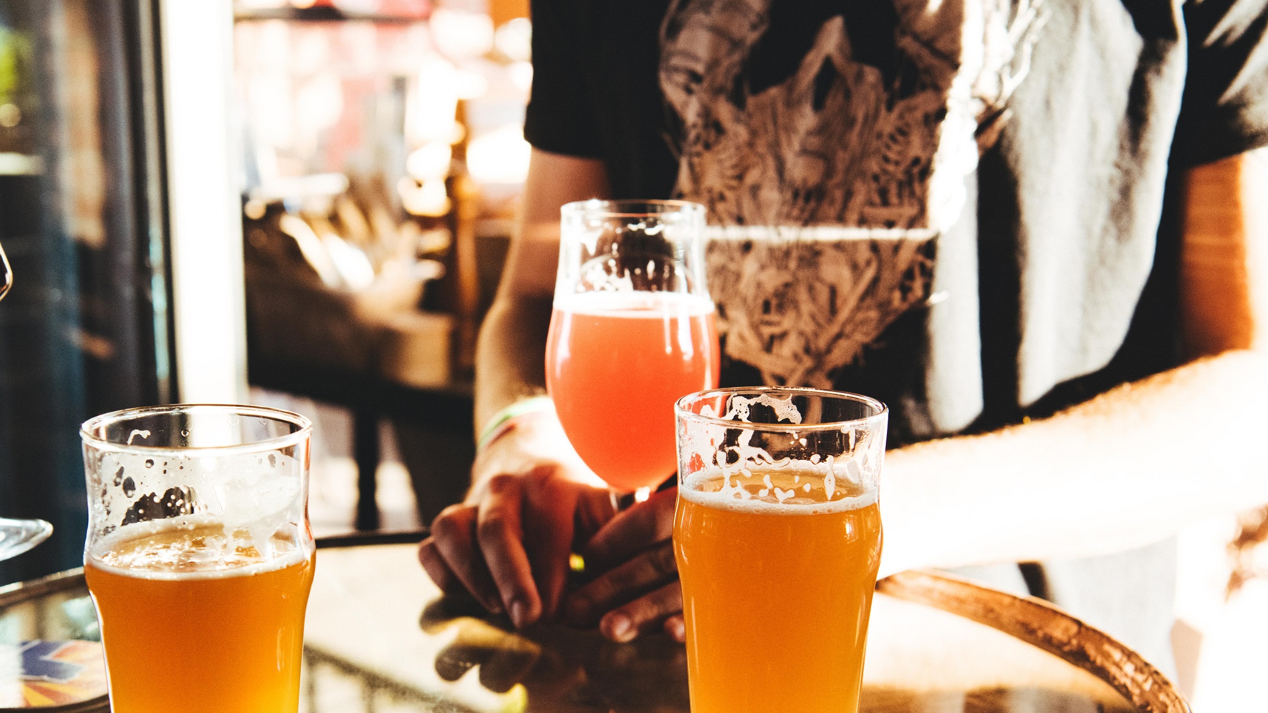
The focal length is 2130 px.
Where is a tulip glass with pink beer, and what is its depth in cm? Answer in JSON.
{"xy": [630, 332], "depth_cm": 92.9}
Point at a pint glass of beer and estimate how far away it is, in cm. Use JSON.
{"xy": [203, 623], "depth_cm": 67.3}
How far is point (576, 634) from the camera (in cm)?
94.4
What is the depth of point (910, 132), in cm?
107.8
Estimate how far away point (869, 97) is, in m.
1.093
